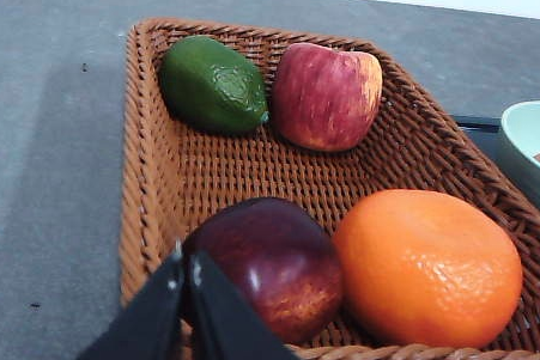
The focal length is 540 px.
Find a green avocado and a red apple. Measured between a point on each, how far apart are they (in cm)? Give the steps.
Green avocado: pixel (212, 86), depth ≈ 35.0 cm
Red apple: pixel (326, 91), depth ≈ 33.7 cm
Difference across the image ≈ 7.0 cm
Depth difference = 35.0 - 33.7 = 1.3 cm
Straight-line distance = sqrt(difference across the image^2 + depth difference^2) = sqrt(7.0^2 + 1.3^2) = 7.1 cm
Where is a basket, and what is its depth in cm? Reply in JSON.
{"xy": [184, 172], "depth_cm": 33.8}
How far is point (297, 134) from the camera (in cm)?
35.5
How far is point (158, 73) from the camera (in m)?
0.378
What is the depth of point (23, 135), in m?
0.364
